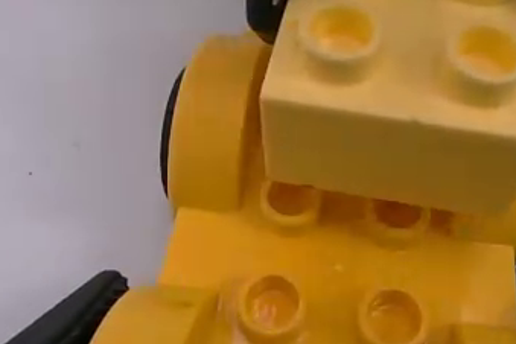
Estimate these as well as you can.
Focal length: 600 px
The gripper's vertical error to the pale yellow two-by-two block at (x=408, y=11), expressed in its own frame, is 5 cm up.
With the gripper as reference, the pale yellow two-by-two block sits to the right.
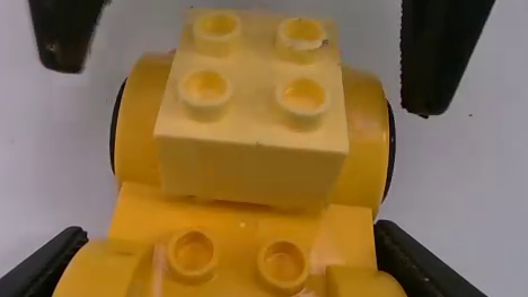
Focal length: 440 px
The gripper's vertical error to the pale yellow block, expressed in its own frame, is 4 cm up.
